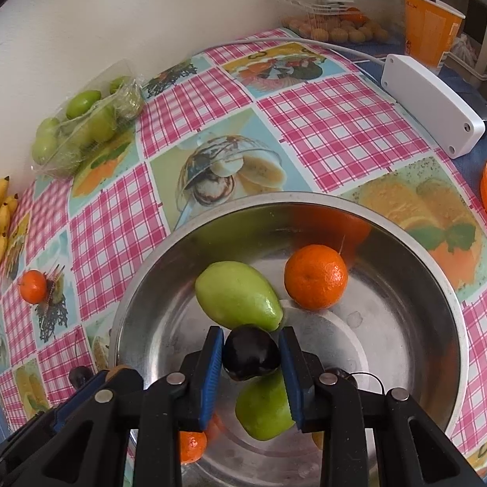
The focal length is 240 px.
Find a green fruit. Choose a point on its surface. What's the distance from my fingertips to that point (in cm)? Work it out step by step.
Where the fingertips would meet: at (249, 336), depth ≈ 12.9 cm
Green fruit: at (233, 293), depth ≈ 13.1 cm
Forward = object depth − fingertip depth = 13.1 − 12.9 = 0.2 cm
Right of the fingertips ≈ -0.9 cm
Down from the fingertips ≈ -2.4 cm
Straight-line distance = √(forward² + right² + down²) = √(0.2² + (-0.9)² + (-2.4)²) = 2.6 cm
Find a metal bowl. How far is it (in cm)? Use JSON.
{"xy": [396, 325], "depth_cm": 13.2}
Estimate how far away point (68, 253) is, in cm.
21.9
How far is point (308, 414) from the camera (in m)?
0.066
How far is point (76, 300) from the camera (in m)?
0.203
